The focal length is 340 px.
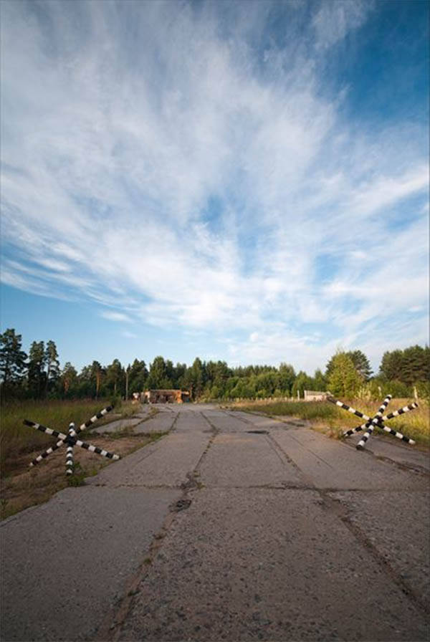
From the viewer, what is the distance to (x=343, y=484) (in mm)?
3904

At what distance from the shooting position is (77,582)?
6.19 ft

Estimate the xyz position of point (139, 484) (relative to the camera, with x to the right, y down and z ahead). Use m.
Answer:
(-0.90, 1.94, 4.01)

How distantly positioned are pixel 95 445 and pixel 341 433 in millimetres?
5660

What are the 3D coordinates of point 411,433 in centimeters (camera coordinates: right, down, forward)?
(455, 261, 782)

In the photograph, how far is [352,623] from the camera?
1.53m

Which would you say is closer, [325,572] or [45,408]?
[325,572]

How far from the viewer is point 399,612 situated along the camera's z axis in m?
1.60

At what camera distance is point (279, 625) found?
1.51 m

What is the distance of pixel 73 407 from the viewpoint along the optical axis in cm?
1394

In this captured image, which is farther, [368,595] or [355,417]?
[355,417]

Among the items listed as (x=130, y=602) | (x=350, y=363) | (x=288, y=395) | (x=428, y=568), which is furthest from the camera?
(x=288, y=395)

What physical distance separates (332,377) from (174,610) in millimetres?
26766

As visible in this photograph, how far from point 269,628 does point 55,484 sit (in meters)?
3.54

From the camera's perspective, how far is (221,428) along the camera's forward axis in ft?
36.5

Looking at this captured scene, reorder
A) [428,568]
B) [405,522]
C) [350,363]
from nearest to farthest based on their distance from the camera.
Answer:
[428,568]
[405,522]
[350,363]

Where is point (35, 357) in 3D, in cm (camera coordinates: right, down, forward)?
(-3172, 640, 5981)

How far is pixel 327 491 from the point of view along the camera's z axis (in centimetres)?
358

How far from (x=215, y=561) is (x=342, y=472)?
9.73 ft

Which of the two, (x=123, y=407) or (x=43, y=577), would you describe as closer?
(x=43, y=577)

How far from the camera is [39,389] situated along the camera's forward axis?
53.5 meters

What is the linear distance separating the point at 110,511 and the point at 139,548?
90 cm

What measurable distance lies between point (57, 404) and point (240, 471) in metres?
11.4
